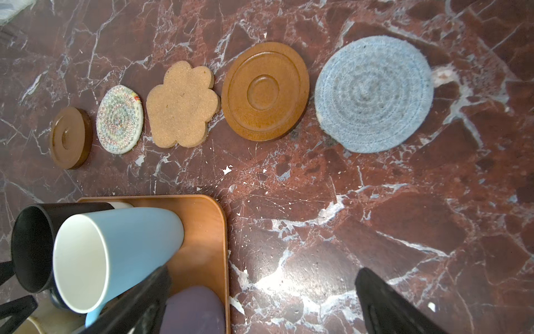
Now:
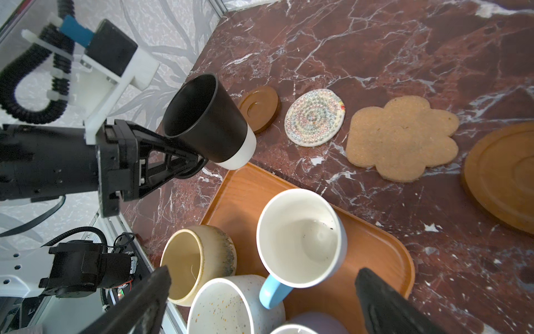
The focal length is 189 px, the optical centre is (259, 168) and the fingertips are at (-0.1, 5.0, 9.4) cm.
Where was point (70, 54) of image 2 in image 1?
out of view
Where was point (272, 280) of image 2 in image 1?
[91, 316]
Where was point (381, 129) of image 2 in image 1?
[168, 104]
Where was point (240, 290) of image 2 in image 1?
out of view
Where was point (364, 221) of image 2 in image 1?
[182, 196]
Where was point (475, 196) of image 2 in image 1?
[235, 130]
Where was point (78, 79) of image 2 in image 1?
out of view
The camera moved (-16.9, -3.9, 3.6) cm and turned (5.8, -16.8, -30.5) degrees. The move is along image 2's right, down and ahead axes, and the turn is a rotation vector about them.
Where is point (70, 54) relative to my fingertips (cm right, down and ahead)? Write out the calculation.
Same point in image 1: out of view, so can't triangulate
Depth ≈ 14.6 cm
Right of the camera ≈ -14.7 cm
Down from the camera ≈ -8.3 cm
Offset = (right, down, depth) - fingertips = (-14.7, -8.3, 14.6) - (-0.1, 5.0, 9.4) = (-14.6, -13.3, 5.2) cm
Would closing now pinch that exact spot? no
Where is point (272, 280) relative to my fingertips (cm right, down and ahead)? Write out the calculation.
Same point in image 1: (91, 316)
Lens distortion: small
With the camera's turn undone = (91, 316) rotated by (-5.8, 16.8, 30.5) degrees = (121, 232)
Disparity in x = 121 - 272 = -151 px
Pixels from centre = 121 - 259 = -138 px
Depth = (focal length × move right - pixels from centre × move ahead) / disparity = (189 × (-16.9) - (-138) × 3.6) / (-151) = (-3194.1 - (-496.8)) / (-151) = -2697.3 / (-151) = 17.9 cm
Right of the camera ≈ 1.2 cm
Down from the camera ≈ 10.0 cm
Offset = (right, down, depth) - fingertips = (1.2, 10.0, 17.9) - (-0.1, 5.0, 9.4) = (1.3, 5.0, 8.5) cm
Would closing now pinch that exact spot? no
